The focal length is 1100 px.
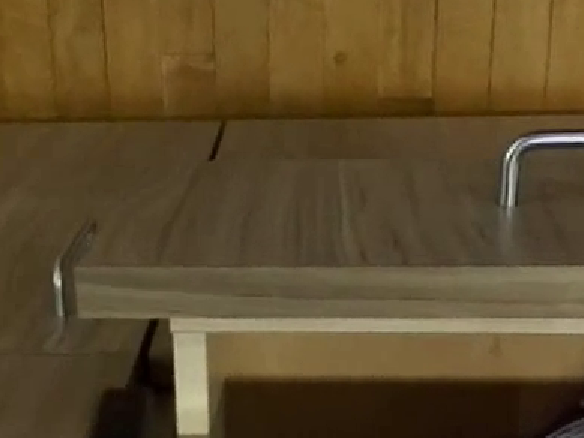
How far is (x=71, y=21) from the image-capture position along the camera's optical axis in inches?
45.81

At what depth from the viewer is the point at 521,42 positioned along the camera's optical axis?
1.165m

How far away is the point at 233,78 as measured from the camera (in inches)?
46.42

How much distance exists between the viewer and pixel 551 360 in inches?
18.87

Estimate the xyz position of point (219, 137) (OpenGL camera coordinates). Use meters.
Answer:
(-0.072, 0.080, -1.095)

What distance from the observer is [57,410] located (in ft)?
1.706

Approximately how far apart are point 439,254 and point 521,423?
98mm

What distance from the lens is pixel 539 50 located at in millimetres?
1167

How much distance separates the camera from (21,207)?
0.848 meters

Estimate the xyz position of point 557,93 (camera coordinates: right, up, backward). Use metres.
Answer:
(0.276, 0.129, -1.179)

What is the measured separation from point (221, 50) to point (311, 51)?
0.094m

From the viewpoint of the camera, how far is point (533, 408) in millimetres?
485

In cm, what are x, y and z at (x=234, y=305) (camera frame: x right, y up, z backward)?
(-2.2, -3.4, -42.8)

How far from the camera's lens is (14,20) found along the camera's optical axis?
1.164m
